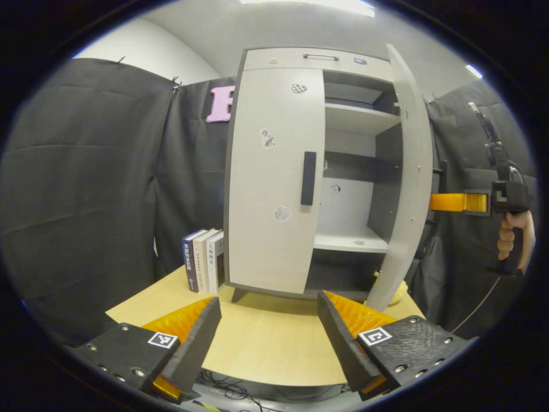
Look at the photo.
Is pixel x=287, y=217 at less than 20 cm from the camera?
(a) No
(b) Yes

(a) No

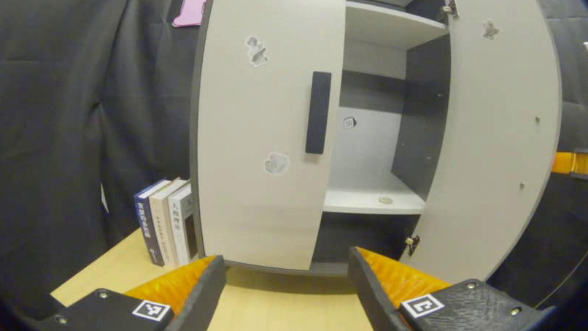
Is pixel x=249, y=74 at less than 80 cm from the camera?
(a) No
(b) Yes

(b) Yes

